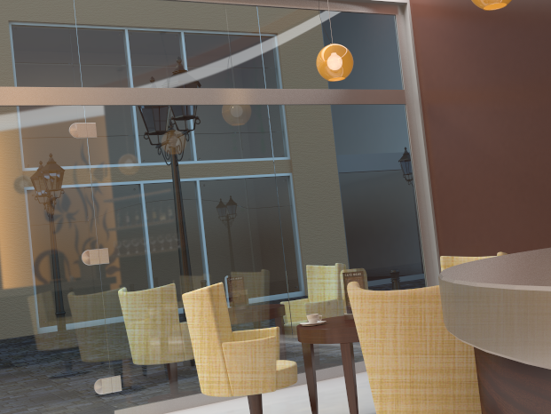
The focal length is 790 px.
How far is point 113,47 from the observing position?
6.44 meters

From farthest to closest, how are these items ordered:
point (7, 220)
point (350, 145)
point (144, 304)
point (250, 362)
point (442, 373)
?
point (350, 145), point (144, 304), point (7, 220), point (250, 362), point (442, 373)

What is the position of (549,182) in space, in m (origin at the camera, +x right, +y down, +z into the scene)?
(2.24, -0.20, 6.35)

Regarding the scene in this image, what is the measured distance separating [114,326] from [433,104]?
3672 mm

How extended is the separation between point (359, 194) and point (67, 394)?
10.4ft

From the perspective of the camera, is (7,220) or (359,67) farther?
(359,67)

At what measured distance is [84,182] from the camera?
6218 mm

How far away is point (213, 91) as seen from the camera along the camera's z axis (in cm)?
680

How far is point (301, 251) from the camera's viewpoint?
7051mm

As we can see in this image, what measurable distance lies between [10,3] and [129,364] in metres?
2.93

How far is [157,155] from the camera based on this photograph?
6519 millimetres

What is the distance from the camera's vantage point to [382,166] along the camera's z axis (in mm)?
7564

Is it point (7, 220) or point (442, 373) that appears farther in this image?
point (7, 220)

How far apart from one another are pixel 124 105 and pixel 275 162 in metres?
1.42

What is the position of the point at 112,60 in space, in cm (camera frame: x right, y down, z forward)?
(-132, -118, 642)

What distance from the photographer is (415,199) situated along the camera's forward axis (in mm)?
7709

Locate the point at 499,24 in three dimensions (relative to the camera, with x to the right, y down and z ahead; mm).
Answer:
(1930, -1574, 6746)

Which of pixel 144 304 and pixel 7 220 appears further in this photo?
pixel 144 304

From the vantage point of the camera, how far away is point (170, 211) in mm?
6521

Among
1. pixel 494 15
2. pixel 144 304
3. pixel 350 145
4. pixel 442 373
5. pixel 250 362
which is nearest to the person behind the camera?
pixel 442 373

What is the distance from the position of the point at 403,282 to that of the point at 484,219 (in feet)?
3.32

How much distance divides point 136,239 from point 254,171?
4.03 feet

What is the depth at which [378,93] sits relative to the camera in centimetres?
762
